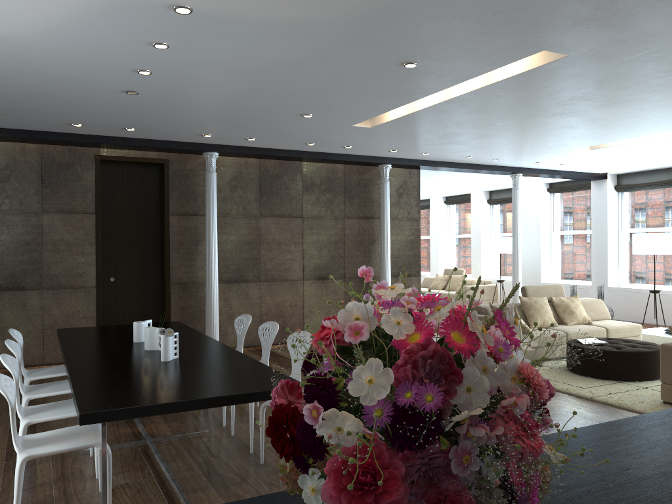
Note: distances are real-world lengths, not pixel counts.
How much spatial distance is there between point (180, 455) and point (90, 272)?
4.39 metres

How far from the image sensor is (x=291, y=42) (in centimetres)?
419

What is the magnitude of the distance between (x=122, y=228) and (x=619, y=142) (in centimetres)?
731

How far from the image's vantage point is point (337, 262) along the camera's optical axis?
31.5 feet

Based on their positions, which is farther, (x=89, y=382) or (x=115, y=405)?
(x=89, y=382)

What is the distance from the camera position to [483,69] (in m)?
4.85

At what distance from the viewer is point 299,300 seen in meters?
9.29

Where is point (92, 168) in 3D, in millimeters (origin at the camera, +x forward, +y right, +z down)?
(7882, -3293, -1133)

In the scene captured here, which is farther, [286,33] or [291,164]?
[291,164]

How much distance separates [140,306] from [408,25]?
19.9ft

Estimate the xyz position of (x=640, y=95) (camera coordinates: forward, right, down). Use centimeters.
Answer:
(573, 300, -154)

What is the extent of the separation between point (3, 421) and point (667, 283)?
1117 centimetres

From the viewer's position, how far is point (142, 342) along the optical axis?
4890 millimetres

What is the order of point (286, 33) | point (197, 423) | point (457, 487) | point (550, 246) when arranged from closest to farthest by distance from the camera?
point (457, 487) → point (286, 33) → point (197, 423) → point (550, 246)

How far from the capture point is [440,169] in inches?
407

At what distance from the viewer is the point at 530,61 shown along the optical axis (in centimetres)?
487

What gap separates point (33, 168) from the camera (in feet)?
24.8

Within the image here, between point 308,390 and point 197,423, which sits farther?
point 197,423

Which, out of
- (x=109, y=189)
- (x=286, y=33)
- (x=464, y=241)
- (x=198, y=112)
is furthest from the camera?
(x=464, y=241)

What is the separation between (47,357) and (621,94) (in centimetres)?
746

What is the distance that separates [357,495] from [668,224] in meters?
12.2

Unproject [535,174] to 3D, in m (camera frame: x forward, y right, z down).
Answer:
(11.11, 3.81, -1.48)

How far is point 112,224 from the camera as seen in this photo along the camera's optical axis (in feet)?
27.0
